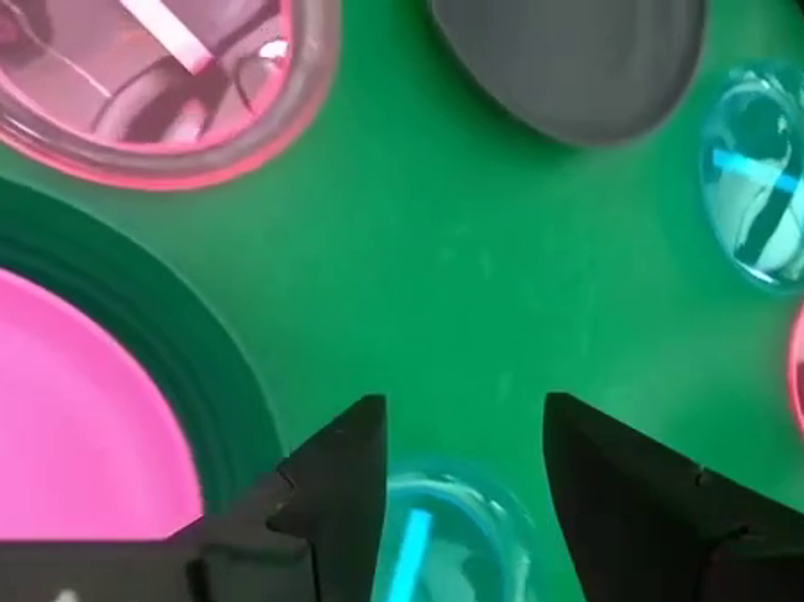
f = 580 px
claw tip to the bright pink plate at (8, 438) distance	17.0 centimeters
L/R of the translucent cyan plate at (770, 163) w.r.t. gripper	right
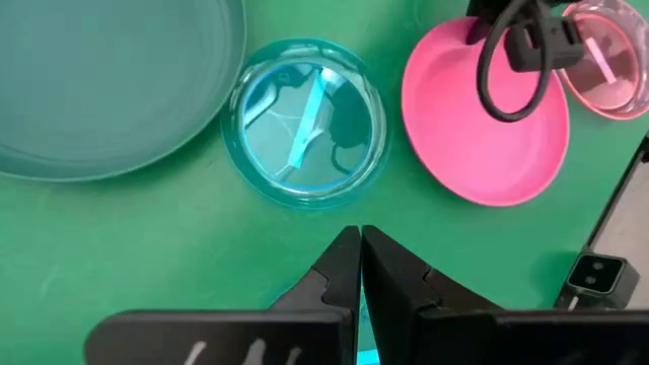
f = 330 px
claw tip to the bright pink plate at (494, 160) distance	29.5 centimeters
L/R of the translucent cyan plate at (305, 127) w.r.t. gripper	left
